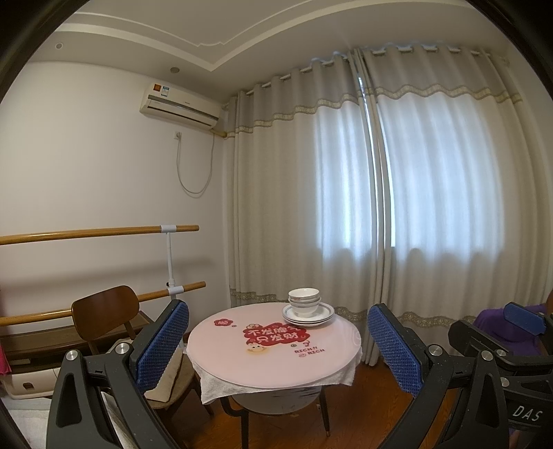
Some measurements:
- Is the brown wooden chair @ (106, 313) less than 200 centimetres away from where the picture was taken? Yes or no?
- yes
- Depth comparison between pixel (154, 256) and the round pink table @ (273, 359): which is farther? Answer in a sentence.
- When pixel (154, 256) and the round pink table @ (273, 359) are compared by camera distance, the farther is pixel (154, 256).
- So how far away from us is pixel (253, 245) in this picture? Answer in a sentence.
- The camera sees pixel (253, 245) at a depth of 209.7 centimetres.
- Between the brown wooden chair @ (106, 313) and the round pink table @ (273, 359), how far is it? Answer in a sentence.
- A string stretched from the round pink table @ (273, 359) to the brown wooden chair @ (106, 313) would measure 87.6 centimetres.
